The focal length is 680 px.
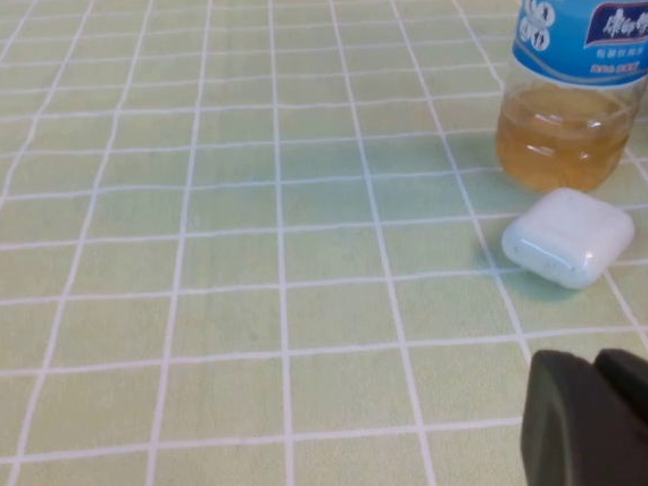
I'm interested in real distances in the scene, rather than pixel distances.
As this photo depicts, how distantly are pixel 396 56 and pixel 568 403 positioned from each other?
418mm

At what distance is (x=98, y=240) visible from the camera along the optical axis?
1.105 feet

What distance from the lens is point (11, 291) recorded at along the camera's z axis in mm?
312

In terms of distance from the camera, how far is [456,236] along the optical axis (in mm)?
330

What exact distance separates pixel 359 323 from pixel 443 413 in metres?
0.055

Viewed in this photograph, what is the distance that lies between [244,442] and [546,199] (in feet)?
0.574

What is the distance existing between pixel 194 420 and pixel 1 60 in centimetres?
35.5

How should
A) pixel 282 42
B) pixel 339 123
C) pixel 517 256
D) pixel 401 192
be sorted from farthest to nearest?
1. pixel 282 42
2. pixel 339 123
3. pixel 401 192
4. pixel 517 256

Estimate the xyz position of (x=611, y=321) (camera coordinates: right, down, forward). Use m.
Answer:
(0.118, 0.033, 0.285)

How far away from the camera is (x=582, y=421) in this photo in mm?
80

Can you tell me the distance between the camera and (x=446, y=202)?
1.148 feet

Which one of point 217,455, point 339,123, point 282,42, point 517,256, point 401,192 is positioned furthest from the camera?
point 282,42

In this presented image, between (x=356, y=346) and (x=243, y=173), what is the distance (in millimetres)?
139

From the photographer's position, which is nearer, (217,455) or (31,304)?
(217,455)

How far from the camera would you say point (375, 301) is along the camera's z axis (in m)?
0.299

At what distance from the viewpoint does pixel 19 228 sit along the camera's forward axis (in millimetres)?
346

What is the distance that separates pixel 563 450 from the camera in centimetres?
7.2

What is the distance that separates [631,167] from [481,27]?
0.187m

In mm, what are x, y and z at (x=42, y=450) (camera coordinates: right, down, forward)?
(-102, 75, 248)

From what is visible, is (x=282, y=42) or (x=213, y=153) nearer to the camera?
(x=213, y=153)

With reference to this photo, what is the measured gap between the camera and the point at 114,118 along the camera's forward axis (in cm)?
42.6

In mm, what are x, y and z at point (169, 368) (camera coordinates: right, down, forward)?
(-62, 50, 275)
